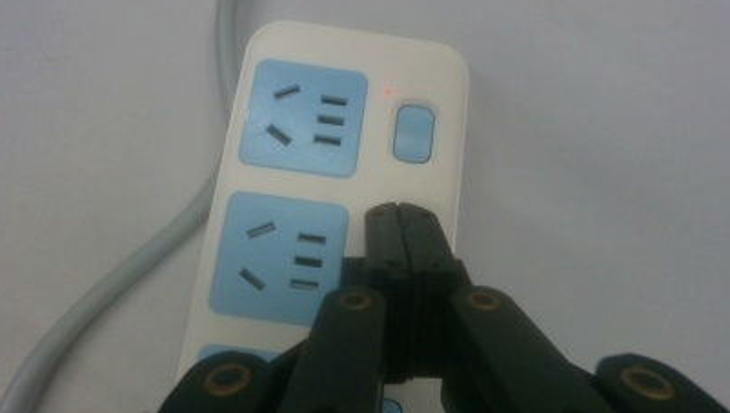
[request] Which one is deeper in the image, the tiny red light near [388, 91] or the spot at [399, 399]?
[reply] tiny red light near [388, 91]
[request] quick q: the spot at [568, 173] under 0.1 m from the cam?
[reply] no
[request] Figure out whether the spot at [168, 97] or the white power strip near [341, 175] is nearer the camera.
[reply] white power strip near [341, 175]
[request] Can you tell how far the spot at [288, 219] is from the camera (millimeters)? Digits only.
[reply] 111
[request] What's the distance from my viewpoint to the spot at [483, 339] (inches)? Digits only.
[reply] 2.4
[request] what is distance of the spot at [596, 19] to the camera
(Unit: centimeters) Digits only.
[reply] 16.1
